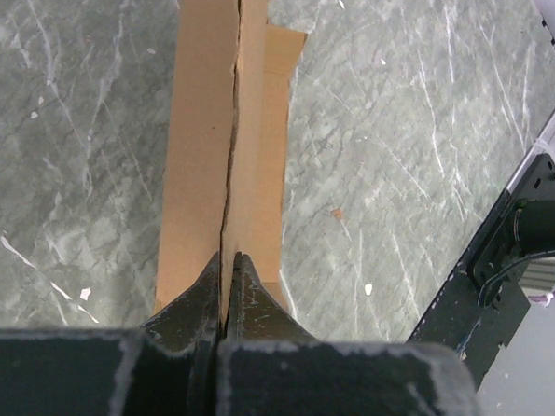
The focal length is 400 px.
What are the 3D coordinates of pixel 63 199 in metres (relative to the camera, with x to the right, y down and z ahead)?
(-0.141, -0.006, 0.256)

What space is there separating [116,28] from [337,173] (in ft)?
0.70

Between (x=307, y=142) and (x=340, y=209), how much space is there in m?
0.07

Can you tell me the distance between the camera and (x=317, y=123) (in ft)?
1.17

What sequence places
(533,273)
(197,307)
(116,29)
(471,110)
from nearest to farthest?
(197,307), (116,29), (471,110), (533,273)

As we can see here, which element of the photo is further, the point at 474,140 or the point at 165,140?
the point at 474,140

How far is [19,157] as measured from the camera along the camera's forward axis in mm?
245

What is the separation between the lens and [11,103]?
0.24m

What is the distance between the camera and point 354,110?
1.241 ft

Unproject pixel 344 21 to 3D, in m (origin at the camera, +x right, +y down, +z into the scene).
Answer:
(0.061, -0.171, 0.376)

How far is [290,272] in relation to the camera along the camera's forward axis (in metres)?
0.34

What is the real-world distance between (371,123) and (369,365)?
0.38 metres

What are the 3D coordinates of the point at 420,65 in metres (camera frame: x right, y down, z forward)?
(0.145, -0.146, 0.423)

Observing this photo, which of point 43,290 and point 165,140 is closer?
point 43,290

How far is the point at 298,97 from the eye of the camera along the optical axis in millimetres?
349

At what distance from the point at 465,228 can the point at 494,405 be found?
0.20 m

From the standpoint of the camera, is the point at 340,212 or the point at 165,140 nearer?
the point at 165,140

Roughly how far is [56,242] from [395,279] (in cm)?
29.8

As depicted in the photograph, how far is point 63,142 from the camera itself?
258 mm

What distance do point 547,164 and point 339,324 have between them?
0.35 m

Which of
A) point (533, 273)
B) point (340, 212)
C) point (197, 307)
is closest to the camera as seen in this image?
point (197, 307)

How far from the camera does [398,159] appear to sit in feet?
1.32

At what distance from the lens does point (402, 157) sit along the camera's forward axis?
1.331 ft
